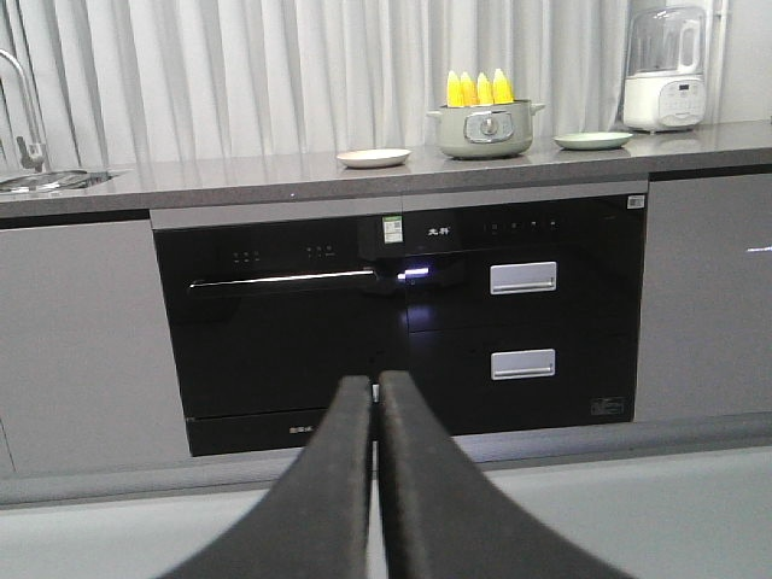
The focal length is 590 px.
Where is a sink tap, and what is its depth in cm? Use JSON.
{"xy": [35, 151], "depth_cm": 179.9}
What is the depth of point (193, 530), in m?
1.463
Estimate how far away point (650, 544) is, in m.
1.319
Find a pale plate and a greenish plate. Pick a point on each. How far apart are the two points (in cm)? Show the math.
Pale plate: pixel (373, 157), depth ≈ 164.1 cm
Greenish plate: pixel (594, 140), depth ≈ 151.5 cm
Difference across the image ≈ 55.8 cm
Depth difference = 164.1 − 151.5 = 12.6 cm
Distance = √(difference across the image² + depth difference²) = √(55.8² + 12.6²) = 57.2 cm
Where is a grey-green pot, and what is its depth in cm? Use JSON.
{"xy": [485, 132], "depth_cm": 146.7}
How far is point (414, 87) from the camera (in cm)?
194.3
